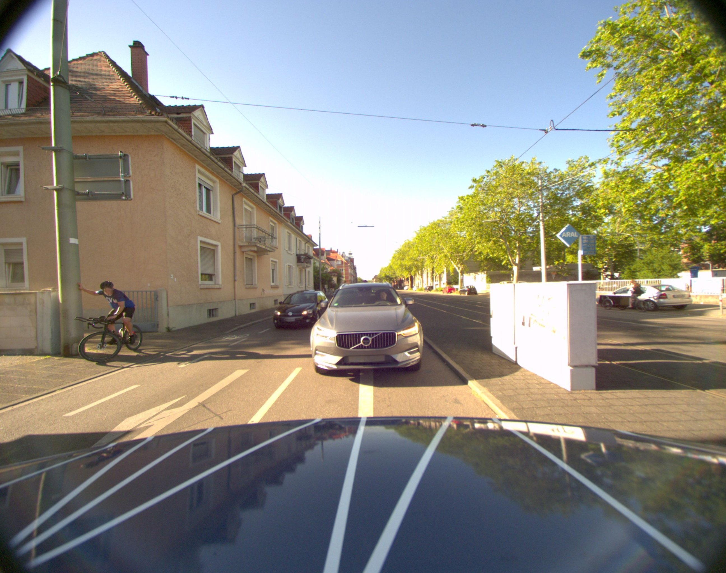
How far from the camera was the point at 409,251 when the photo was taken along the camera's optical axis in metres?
74.3

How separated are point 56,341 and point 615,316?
19615 millimetres

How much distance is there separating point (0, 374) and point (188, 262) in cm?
611

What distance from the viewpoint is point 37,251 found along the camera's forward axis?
9238 millimetres

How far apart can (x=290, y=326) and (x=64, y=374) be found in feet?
18.2

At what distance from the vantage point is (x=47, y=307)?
5.79m

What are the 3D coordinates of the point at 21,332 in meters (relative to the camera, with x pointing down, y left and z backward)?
(0.98, 7.79, -5.79)

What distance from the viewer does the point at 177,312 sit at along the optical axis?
31.8 ft

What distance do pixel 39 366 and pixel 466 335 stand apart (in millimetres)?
10360

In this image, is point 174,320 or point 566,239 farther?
point 566,239

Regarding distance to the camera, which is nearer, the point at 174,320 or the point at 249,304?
the point at 174,320

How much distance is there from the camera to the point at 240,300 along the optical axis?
1471cm

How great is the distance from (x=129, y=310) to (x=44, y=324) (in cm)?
149

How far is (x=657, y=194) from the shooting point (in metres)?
12.5

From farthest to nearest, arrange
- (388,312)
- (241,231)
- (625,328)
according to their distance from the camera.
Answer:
(241,231), (625,328), (388,312)

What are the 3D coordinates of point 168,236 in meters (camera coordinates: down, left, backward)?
(-1.95, 7.26, -9.45)

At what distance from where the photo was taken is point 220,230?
12709 mm

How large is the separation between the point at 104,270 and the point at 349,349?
35.5 feet

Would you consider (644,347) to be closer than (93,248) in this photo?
Yes

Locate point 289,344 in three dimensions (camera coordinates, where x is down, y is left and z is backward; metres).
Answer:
(1.69, 2.32, -7.86)

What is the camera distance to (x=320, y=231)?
3869 cm

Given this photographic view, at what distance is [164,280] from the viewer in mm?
9219

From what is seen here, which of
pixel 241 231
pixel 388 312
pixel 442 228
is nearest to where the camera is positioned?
pixel 388 312
